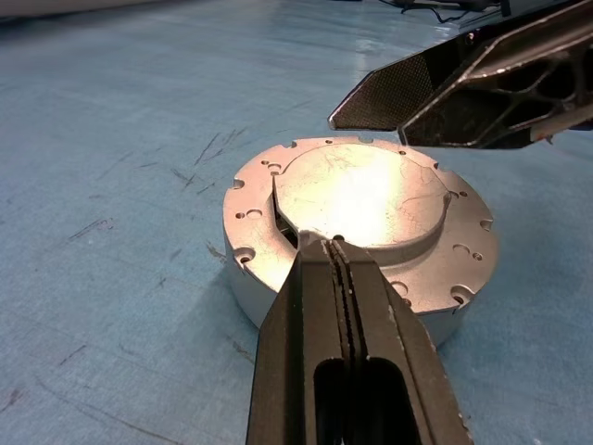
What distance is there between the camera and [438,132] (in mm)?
99

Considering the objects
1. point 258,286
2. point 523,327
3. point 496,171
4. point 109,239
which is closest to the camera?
point 258,286

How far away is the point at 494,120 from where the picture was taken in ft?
0.31

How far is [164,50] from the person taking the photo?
15.45 inches

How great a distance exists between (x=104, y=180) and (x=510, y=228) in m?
0.22

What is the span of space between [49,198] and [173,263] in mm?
83

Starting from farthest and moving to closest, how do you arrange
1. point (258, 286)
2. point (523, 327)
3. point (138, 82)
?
1. point (138, 82)
2. point (523, 327)
3. point (258, 286)

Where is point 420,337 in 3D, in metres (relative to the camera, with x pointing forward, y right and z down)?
(0.065, 0.022, 0.020)

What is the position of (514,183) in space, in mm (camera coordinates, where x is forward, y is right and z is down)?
(223, 136, -27)

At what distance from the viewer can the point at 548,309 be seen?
146 mm

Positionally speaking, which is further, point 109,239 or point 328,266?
point 109,239

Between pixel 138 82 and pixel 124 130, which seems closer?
pixel 124 130

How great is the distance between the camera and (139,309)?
134 mm

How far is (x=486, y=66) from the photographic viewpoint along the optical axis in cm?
9.0

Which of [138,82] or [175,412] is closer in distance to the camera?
[175,412]

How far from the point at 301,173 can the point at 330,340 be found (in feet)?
0.27

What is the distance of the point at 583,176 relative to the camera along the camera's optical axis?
23.6cm

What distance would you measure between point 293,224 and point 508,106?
0.219 feet

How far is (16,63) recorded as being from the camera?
0.33m

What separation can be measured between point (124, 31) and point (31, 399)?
46.3 cm

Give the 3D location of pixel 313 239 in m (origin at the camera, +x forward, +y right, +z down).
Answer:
(0.108, 0.005, 0.004)

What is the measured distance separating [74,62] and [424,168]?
355 mm

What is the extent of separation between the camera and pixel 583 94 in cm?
8.9
